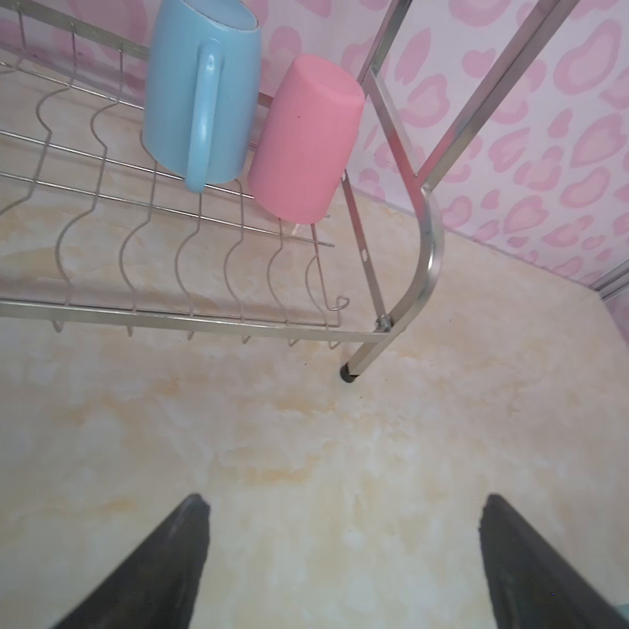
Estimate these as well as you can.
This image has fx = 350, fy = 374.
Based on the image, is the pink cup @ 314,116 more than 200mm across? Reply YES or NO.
NO
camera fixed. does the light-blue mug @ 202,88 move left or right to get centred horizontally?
right
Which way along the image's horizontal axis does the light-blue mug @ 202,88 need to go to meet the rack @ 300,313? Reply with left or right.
right
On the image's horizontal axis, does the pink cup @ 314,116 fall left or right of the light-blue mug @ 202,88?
right
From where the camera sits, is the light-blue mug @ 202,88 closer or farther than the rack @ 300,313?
closer
